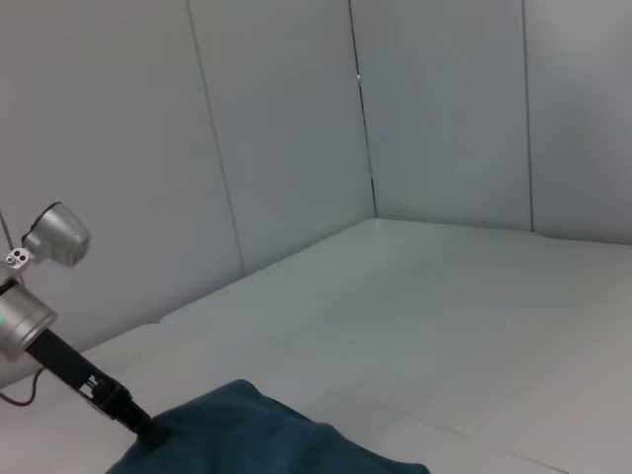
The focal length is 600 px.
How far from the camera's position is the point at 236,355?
0.865m

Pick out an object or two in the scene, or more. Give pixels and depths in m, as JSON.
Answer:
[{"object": "shirt", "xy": [258, 445], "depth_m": 0.545}]

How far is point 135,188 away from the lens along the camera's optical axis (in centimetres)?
101.4

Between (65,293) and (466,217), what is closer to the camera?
(65,293)

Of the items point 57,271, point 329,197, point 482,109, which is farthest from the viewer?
point 329,197

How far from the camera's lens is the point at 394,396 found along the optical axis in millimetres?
692

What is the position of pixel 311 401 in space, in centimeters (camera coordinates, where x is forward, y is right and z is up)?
(71.0, -1.2, -19.2)

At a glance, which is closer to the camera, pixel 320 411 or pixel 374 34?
pixel 320 411

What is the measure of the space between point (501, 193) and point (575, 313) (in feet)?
1.311

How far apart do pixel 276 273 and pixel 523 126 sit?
0.534 m

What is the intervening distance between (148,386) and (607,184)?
0.792 meters

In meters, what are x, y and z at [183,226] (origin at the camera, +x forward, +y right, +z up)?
(1.088, -0.251, 0.023)

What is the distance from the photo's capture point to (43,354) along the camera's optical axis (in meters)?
0.506

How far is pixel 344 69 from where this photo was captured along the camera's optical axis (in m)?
1.304

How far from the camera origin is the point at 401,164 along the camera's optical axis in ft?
4.364

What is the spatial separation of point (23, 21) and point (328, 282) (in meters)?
0.624

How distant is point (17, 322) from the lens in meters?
0.494

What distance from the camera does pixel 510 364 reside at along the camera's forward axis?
71.6 centimetres
